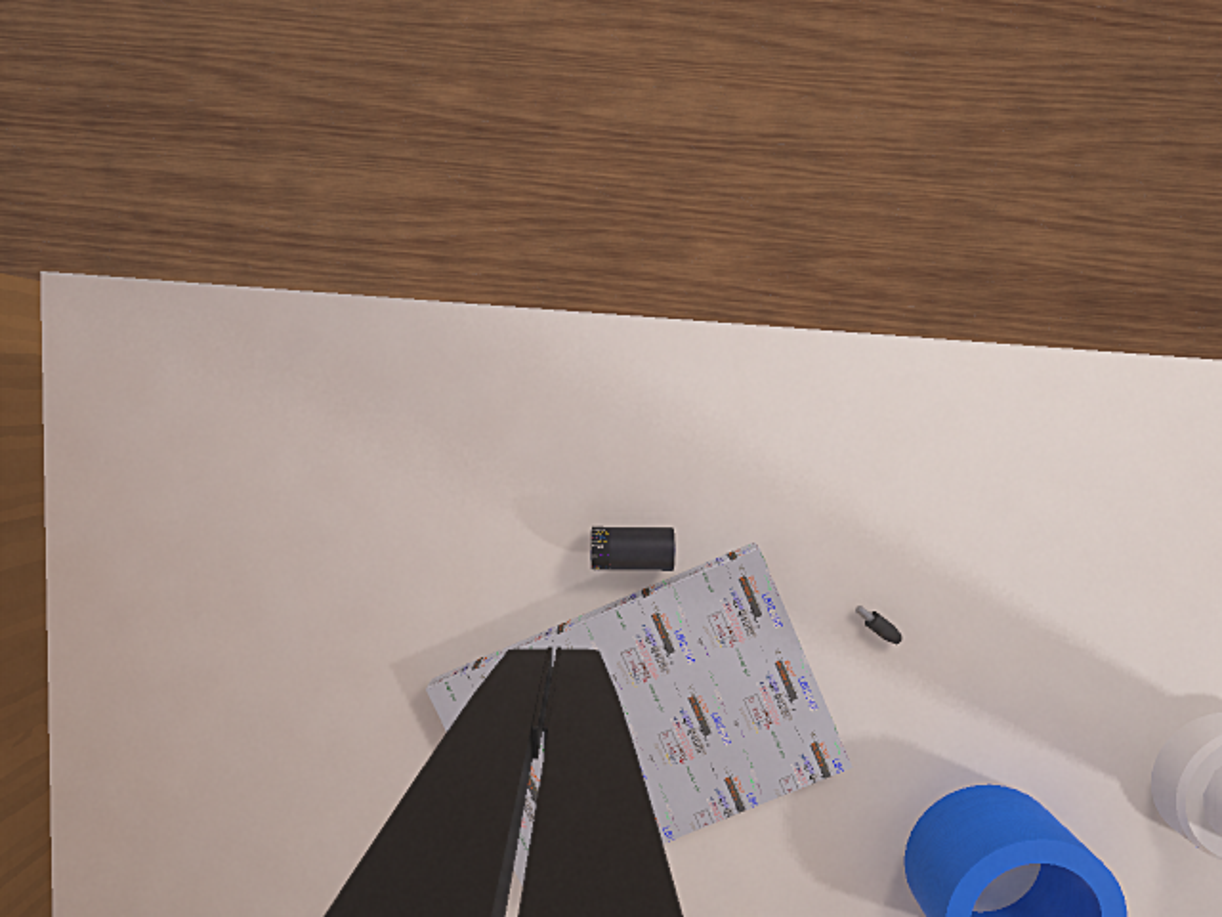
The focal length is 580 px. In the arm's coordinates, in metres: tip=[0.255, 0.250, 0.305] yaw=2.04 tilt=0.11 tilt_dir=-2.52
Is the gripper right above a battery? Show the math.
Battery: pixel (632, 549)
Going straight down, the gripper lands at: (597, 485)
Error right in the image ≈ 0.022 m
Error up in the image ≈ -0.034 m
Image right, in the arm's axes = (cos(yaw), sin(yaw)) = (cos(2.04), sin(2.04)) = (-0.452, 0.892)
Image up, in the arm's axes = (-sin(yaw), cos(yaw)) = (-0.892, -0.452)
Move = error right × image right + error up × image up = 0.022 × (-0.452, 0.892) + (-0.034) × (-0.892, -0.452) = (0.020, 0.035) m
Goal = tip + move = (0.255, 0.250) + (0.020, 0.035) = (0.275, 0.285) m
Distance to move = √(0.020² + 0.035²) = 0.040 m
Lined up (within 0.02 m)? 0.040 ≥ 0.02, so no
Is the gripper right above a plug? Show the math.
Plug: pixel (879, 625)
Going straight down, the gripper lands at: (597, 485)
Error right in the image ≈ 0.175 m
Error up in the image ≈ -0.083 m
Image right, in the arm's axes = (cos(yaw), sin(yaw)) = (cos(2.04), sin(2.04)) = (-0.452, 0.892)
Image up, in the arm's axes = (-sin(yaw), cos(yaw)) = (-0.892, -0.452)
Move = error right × image right + error up × image up = 0.175 × (-0.452, 0.892) + (-0.083) × (-0.892, -0.452) = (-0.005, 0.194) m
Goal = tip + move = (0.255, 0.250) + (-0.005, 0.194) = (0.250, 0.444) m
Distance to move = √((-0.005)² + 0.194²) = 0.194 m
Lined up (within 0.02 m)? 0.194 ≥ 0.02, so no
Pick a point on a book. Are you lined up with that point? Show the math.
Book: pixel (694, 694)
Going straight down, the gripper lands at: (597, 485)
Error right in the image ≈ 0.062 m
Error up in the image ≈ -0.128 m
Image right, in the arm's axes = (cos(yaw), sin(yaw)) = (cos(2.04), sin(2.04)) = (-0.452, 0.892)
Image up, in the arm's axes = (-sin(yaw), cos(yaw)) = (-0.892, -0.452)
Move = error right × image right + error up × image up = 0.062 × (-0.452, 0.892) + (-0.128) × (-0.892, -0.452) = (0.086, 0.113) m
Goal = tip + move = (0.255, 0.250) + (0.086, 0.113) = (0.341, 0.363) m
Distance to move = √(0.086² + 0.113²) = 0.142 m
Lined up (within 0.02 m)? 0.142 ≥ 0.02, so no
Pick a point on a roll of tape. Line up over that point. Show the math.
Roll of tape: pixel (995, 843)
Going straight down, the gripper lands at: (597, 485)
Error right in the image ≈ 0.235 m
Error up in the image ≈ -0.199 m
Image right, in the arm's axes = (cos(yaw), sin(yaw)) = (cos(2.04), sin(2.04)) = (-0.452, 0.892)
Image up, in the arm's axes = (-sin(yaw), cos(yaw)) = (-0.892, -0.452)
Move = error right × image right + error up × image up = 0.235 × (-0.452, 0.892) + (-0.199) × (-0.892, -0.452) = (0.071, 0.300) m
Goal = tip + move = (0.255, 0.250) + (0.071, 0.300) = (0.326, 0.550) m
Distance to move = √(0.071² + 0.300²) = 0.308 m
Already lined up (within 0.02 m)? 0.308 ≥ 0.02, so no
